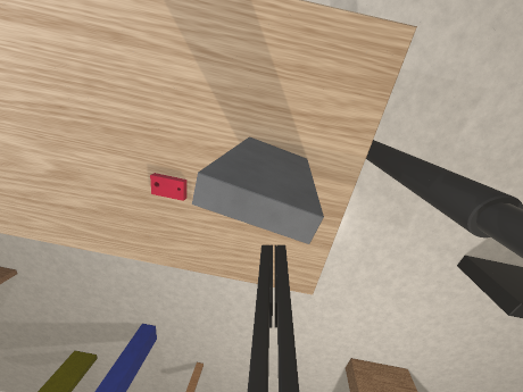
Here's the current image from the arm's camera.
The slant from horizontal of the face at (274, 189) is 90°.
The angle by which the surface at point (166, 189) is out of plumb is 90°.
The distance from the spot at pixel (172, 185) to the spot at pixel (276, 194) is 299 mm.
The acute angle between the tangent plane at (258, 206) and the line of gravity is 90°.
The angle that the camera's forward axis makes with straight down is 25°.
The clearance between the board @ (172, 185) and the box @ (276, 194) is 132 mm.
